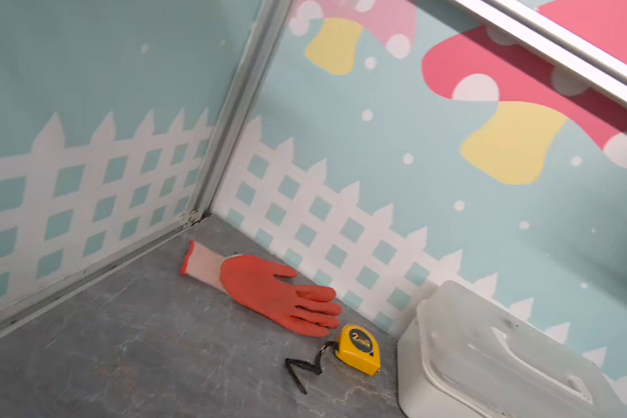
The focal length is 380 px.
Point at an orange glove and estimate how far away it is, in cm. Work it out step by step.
Pixel: (302, 308)
Edge pixels: (190, 247), (339, 324)
Size in pixels = sqrt((339 - 190)**2 + (324 - 247)**2) = 168 px
Real size ~ 22.3 cm
Distance from the camera = focal length * real size / size in pixels = 380 * 22.3 / 168 = 50.4 cm
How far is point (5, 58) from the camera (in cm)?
25.8
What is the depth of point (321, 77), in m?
0.56
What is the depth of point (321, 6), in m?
0.53
